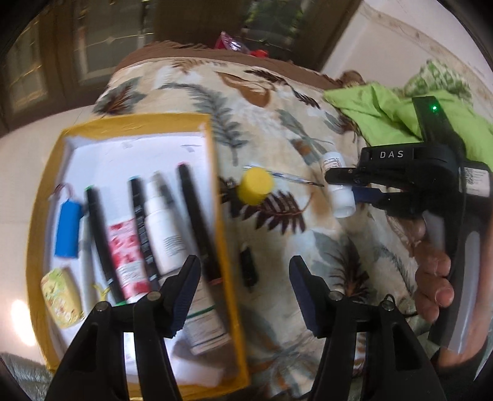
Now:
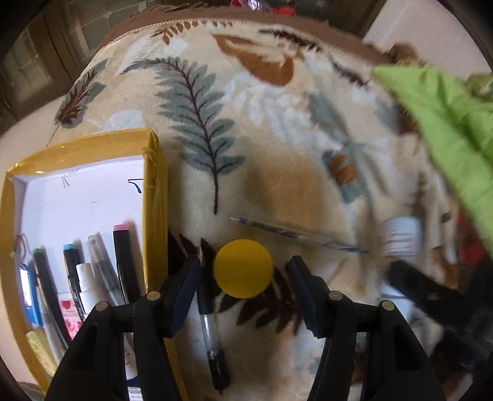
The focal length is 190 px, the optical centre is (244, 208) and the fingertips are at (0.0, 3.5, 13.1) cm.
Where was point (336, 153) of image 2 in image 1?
[298, 139]
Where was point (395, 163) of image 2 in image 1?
[339, 149]
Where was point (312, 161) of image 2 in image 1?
[285, 143]
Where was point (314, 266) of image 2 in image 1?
[295, 194]
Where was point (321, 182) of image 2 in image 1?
[291, 153]
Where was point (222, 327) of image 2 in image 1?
[247, 231]
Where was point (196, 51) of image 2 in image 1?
[210, 82]
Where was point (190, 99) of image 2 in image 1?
[213, 110]
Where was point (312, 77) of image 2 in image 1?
[281, 101]
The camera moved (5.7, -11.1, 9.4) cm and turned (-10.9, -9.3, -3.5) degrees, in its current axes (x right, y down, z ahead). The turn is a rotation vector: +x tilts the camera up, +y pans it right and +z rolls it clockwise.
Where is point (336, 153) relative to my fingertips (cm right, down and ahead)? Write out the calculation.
In image 1: (298, 139)
Lens distortion: large, but it has little effect on this depth
Corrected for the turn = (298, 139) rotated by (10.9, 9.3, 3.5) degrees = (347, 93)
Parallax in y = 93 - 153 = -60 px
Pixels from centre = 93 - 208 = -115 px
Depth = (focal length * move down - pixels from centre * move ahead) / parallax = (190 * (-11.1) - (-115) * 9.4) / (-60) = (-2109 - (-1081)) / (-60) = -1028 / (-60) = 17.1 cm
Right of the camera ≈ 9.3 cm
Down from the camera ≈ -5.6 cm
Offset = (right, down, depth) - fingertips = (9.3, -5.6, 17.1) - (0.0, 3.5, 13.1) = (9.3, -9.1, 4.0) cm
Would closing now pinch that exact spot? no
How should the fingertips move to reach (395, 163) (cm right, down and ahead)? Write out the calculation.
In image 1: (339, 149)
Lens distortion: large, but it has little effect on this depth
Corrected for the turn = (339, 149) rotated by (10.9, 9.3, 3.5) degrees = (398, 105)
Parallax in y = 105 - 163 = -58 px
Pixels from centre = 105 - 208 = -103 px
Depth = (focal length * move down - pixels from centre * move ahead) / parallax = (190 * (-11.1) - (-103) * 9.4) / (-58) = (-2109 - (-968.2)) / (-58) = -1140.8 / (-58) = 19.7 cm
Right of the camera ≈ 21.0 cm
Down from the camera ≈ -6.1 cm
Offset = (right, down, depth) - fingertips = (21.0, -6.1, 19.7) - (0.0, 3.5, 13.1) = (21.0, -9.6, 6.6) cm
Would closing now pinch that exact spot? no
